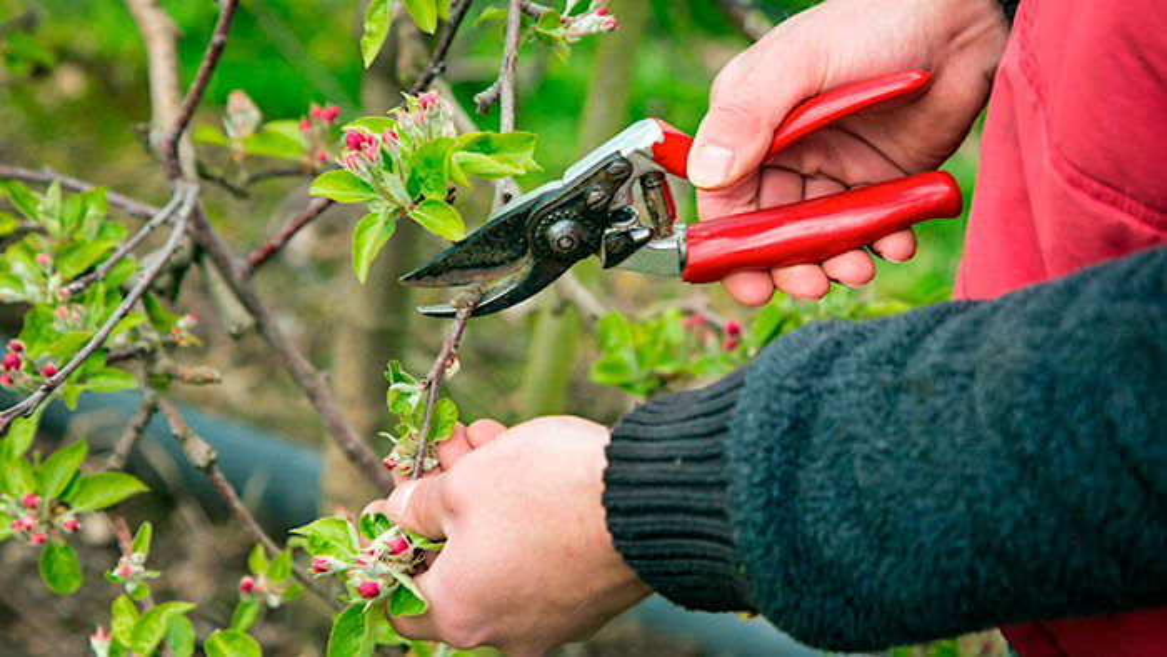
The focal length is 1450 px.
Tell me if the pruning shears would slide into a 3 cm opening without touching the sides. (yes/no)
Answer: No
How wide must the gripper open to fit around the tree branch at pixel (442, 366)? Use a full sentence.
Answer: The physical width of the tree branch at pixel (442, 366) comes out to 0.5 cm.
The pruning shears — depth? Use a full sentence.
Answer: From the lens, the pruning shears are about 59.4 cm away.
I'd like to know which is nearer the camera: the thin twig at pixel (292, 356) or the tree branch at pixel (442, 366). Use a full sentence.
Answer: Weighing the thin twig at pixel (292, 356) against the tree branch at pixel (442, 366) for camera distance, the nearer is the tree branch.
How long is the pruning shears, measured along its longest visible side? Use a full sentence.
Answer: The overall length of the pruning shears works out to 22.3 cm.
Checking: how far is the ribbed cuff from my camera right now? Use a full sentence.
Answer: Seen from the camera, the ribbed cuff lies at a depth of 47.0 cm.
